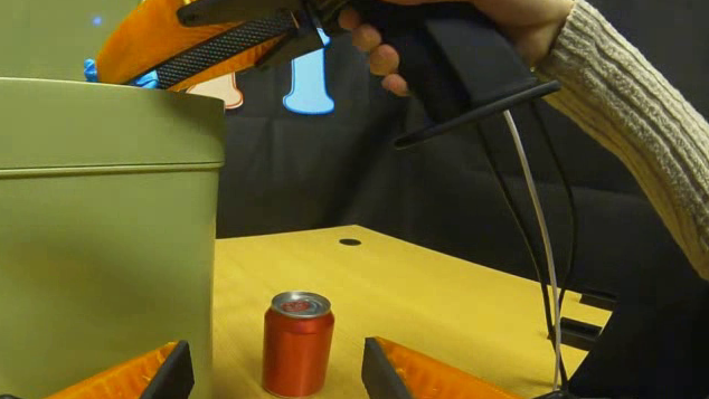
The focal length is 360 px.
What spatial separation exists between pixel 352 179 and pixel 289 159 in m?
0.219

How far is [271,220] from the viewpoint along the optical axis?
862 millimetres

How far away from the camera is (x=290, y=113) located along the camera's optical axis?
2.757ft

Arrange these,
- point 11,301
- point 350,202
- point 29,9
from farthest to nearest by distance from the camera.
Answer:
point 350,202, point 29,9, point 11,301

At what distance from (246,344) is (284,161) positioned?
0.569 meters

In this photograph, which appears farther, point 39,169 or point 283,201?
point 283,201

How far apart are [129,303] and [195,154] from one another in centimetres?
9.6

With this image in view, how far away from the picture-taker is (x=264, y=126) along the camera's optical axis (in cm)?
80.2

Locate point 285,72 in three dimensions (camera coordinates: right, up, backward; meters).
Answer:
(-0.161, 0.361, -0.815)

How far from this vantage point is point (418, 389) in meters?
0.104

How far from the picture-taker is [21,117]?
0.088 metres

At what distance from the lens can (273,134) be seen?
0.820 meters

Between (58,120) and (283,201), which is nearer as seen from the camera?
(58,120)

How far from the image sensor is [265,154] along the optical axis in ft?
2.679

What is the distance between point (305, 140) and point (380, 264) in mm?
405

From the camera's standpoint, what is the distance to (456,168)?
942 millimetres

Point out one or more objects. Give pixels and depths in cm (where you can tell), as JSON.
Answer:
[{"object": "cable", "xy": [541, 222]}, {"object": "red pop can", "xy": [296, 341], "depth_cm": 26.6}, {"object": "green bin", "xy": [50, 224], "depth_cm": 10.9}]

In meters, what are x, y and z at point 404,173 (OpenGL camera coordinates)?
(0.156, 0.088, -1.087)
